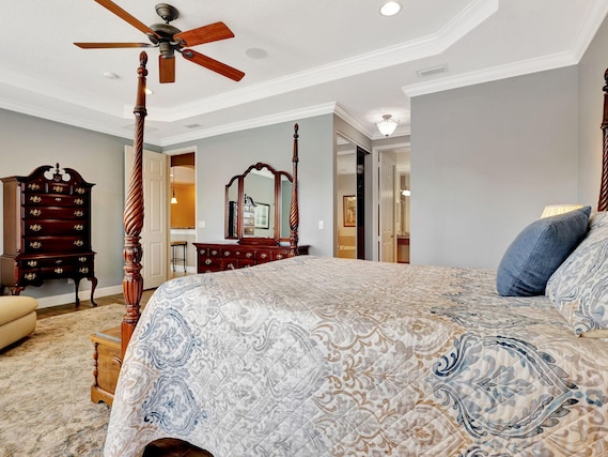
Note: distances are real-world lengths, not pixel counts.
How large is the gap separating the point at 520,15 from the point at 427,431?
288cm

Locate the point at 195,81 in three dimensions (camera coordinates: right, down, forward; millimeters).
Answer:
(-1270, -1705, 3708)

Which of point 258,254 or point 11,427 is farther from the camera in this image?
point 258,254

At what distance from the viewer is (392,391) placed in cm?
93

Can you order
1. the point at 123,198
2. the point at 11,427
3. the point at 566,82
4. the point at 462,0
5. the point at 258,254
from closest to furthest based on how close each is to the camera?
the point at 11,427, the point at 462,0, the point at 566,82, the point at 258,254, the point at 123,198

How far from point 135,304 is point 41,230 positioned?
10.4ft

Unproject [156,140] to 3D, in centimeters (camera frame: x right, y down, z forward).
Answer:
(-260, -154, 560)

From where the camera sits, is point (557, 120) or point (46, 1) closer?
point (46, 1)

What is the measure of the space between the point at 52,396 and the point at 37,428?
37 cm

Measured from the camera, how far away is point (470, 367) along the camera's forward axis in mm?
857

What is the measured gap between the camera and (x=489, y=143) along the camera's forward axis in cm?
325

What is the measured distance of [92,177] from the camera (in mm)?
4831

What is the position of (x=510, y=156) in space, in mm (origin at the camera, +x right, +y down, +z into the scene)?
(2033, -706, 3155)

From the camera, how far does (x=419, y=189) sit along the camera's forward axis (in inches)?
143

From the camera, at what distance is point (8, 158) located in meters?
3.96

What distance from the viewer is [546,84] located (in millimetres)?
3000

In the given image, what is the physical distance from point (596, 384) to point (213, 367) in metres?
1.15

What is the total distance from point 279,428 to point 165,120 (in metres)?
4.64

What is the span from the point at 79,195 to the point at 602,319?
5157mm

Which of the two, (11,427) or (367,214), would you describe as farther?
(367,214)

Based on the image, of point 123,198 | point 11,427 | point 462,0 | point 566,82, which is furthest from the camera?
point 123,198

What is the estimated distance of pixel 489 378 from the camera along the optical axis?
0.84m

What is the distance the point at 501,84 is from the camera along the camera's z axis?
10.4 feet
